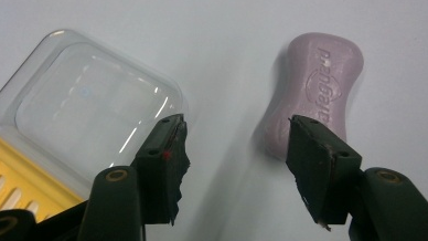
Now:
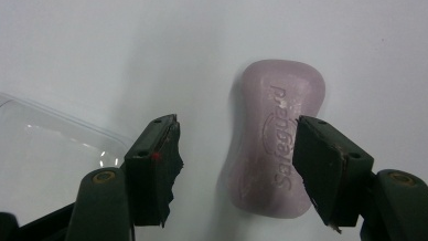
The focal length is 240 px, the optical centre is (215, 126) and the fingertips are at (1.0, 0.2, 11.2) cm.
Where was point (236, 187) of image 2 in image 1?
[276, 129]
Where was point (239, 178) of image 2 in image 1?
[280, 121]
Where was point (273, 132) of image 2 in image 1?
[315, 84]
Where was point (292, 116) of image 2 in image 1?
[334, 75]
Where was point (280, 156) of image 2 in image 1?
[320, 105]
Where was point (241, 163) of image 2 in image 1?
[282, 109]
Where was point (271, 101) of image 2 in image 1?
[317, 59]
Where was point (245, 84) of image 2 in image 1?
[292, 50]
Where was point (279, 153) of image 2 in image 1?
[320, 102]
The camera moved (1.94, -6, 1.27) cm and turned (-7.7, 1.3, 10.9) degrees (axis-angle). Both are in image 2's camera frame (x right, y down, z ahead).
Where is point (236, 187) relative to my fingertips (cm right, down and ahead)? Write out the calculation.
In image 1: (276, 129)
Lens distortion: small
With the camera's turn undone = (276, 129) rotated by (7.7, -1.3, -10.9) degrees = (267, 86)
Shift in y = 86 - 187 = -101 px
Pixels from centre = 86 - 126 = -40 px
Depth = (focal length * move down - pixels from centre * move ahead) / shift = (240 * (-6) - (-40) * 1.27) / (-101) = (-1440 - (-50.8)) / (-101) = -1389.2 / (-101) = 13.8 cm
Right of the camera = (x - centre x) * depth / focal length = (236 - 215) * 13.8 / 240 = 1.2 cm
Down from the camera = (y - centre y) * depth / focal length = (187 - 126) * 13.8 / 240 = 3.5 cm
From the fingertips = (right, down, depth) - fingertips = (1.2, 3.5, 13.8) - (1.0, 0.2, 11.2) = (0.2, 3.3, 2.6) cm
Would the fingertips close on that exact spot? no
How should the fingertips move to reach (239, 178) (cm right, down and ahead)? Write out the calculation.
In image 1: (280, 121)
Lens distortion: small
With the camera's turn undone = (280, 121) rotated by (7.7, -1.3, -10.9) degrees = (270, 77)
Shift in y = 77 - 178 = -101 px
Pixels from centre = 77 - 126 = -49 px
Depth = (focal length * move down - pixels from centre * move ahead) / shift = (240 * (-6) - (-49) * 1.27) / (-101) = (-1440 - (-62.23)) / (-101) = -1377.77 / (-101) = 13.6 cm
Right of the camera = (x - centre x) * depth / focal length = (239 - 215) * 13.6 / 240 = 1.4 cm
Down from the camera = (y - centre y) * depth / focal length = (178 - 126) * 13.6 / 240 = 2.9 cm
From the fingertips = (right, down, depth) - fingertips = (1.4, 2.9, 13.6) - (1.0, 0.2, 11.2) = (0.4, 2.7, 2.4) cm
Would the fingertips close on that exact spot? no
